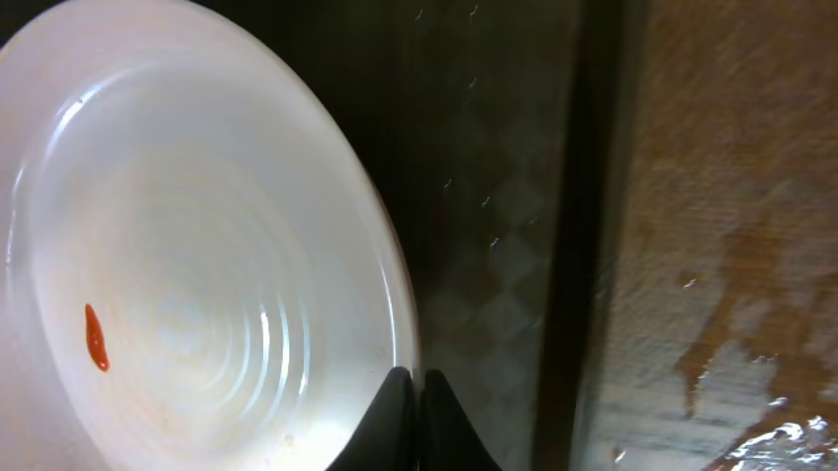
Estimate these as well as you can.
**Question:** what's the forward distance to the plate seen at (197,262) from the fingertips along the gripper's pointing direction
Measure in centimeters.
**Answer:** 5.3cm ahead.

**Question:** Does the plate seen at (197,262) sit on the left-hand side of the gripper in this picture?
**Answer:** Yes

